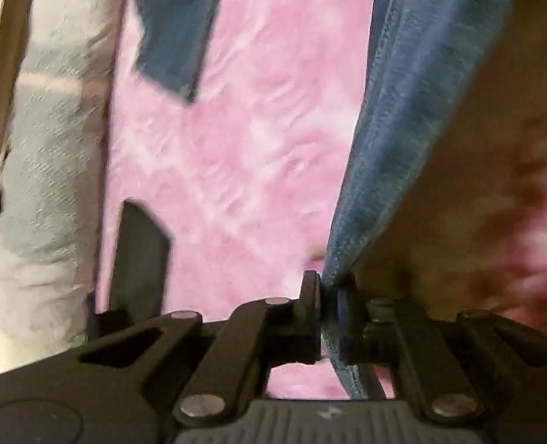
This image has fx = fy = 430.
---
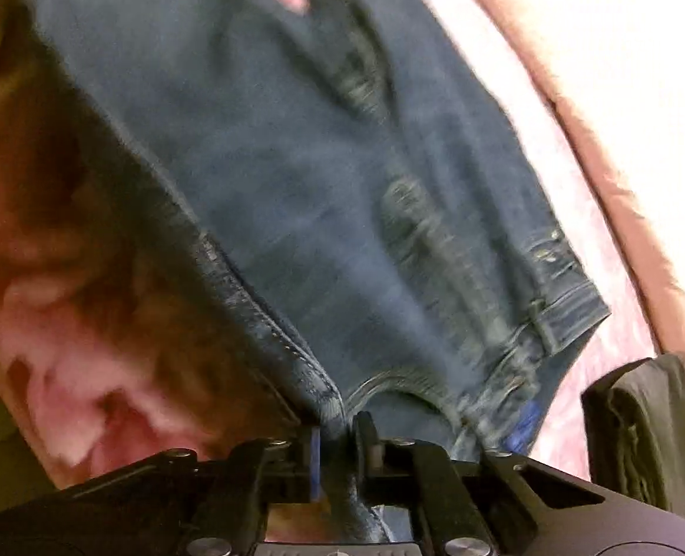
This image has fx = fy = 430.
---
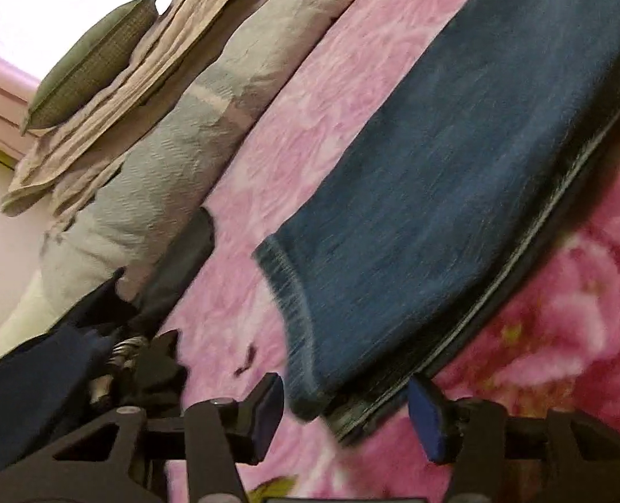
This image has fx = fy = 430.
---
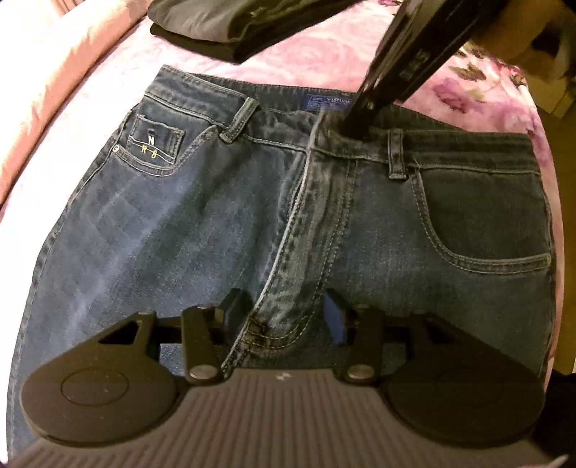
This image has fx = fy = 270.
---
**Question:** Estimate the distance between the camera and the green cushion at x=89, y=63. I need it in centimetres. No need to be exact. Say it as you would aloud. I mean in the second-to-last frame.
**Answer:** Seventy centimetres

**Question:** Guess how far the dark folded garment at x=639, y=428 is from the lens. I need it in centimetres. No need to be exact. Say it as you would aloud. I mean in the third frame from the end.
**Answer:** Thirty-six centimetres

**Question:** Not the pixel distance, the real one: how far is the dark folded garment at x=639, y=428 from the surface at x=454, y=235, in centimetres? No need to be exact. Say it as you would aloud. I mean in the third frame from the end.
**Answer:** Twenty-nine centimetres

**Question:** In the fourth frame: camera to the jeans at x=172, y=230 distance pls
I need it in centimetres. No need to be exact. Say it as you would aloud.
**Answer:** Fifteen centimetres

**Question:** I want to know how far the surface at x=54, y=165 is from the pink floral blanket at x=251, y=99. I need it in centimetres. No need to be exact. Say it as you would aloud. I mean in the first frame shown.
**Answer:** Thirty-seven centimetres

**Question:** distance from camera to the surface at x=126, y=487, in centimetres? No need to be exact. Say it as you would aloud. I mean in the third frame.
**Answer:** Six centimetres

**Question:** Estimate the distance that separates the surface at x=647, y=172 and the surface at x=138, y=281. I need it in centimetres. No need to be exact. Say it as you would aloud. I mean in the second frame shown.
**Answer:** Seventy-four centimetres

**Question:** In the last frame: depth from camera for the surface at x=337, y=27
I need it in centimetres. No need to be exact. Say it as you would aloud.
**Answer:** Nineteen centimetres

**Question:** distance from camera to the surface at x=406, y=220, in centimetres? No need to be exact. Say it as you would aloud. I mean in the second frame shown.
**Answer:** Twenty-eight centimetres

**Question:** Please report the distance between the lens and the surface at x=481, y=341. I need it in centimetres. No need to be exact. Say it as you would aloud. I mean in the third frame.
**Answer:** Fifteen centimetres

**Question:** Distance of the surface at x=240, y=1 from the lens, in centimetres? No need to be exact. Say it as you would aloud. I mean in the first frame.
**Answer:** Thirty centimetres

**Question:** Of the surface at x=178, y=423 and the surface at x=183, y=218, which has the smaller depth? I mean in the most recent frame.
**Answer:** The surface at x=178, y=423

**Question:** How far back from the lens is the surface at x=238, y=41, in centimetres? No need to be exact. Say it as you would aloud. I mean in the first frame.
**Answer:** Thirty-one centimetres

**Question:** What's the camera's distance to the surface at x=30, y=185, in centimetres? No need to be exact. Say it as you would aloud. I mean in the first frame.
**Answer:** Fifty-four centimetres

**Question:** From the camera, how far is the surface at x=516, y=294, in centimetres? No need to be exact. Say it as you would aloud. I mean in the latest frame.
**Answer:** Eleven centimetres

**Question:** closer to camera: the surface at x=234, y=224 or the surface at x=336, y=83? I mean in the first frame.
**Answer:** The surface at x=336, y=83

